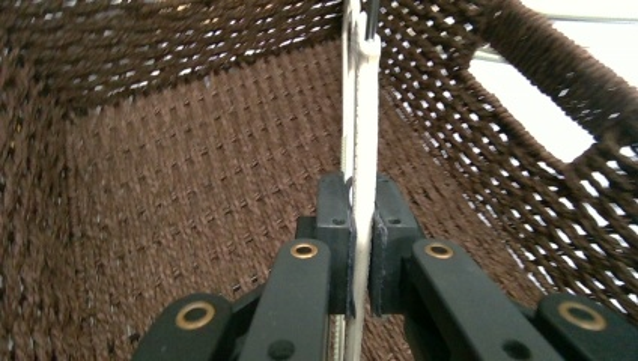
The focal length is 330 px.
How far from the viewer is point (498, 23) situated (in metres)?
0.170

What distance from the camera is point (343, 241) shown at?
3.06 inches

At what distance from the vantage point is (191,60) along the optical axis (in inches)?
10.51

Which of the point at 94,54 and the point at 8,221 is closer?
the point at 8,221

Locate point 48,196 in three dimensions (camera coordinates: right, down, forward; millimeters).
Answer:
(-162, 9, 194)

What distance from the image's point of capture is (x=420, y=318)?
0.227 feet

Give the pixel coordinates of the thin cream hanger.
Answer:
(363, 106)

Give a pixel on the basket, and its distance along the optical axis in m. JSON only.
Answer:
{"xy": [519, 143], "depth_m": 0.188}

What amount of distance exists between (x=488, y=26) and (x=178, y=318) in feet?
0.655

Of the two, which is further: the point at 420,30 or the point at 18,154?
the point at 420,30

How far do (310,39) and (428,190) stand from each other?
0.176 metres

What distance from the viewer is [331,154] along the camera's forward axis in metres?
0.252

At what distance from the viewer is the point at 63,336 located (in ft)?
0.525

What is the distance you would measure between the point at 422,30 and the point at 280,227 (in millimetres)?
166

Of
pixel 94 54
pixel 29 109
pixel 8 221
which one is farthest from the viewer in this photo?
pixel 94 54

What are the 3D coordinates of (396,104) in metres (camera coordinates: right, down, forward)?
(0.066, -0.065, 0.279)

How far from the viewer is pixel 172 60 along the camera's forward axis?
0.851ft

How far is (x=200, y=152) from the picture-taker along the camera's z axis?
24.5cm

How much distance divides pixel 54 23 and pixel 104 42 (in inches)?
1.09
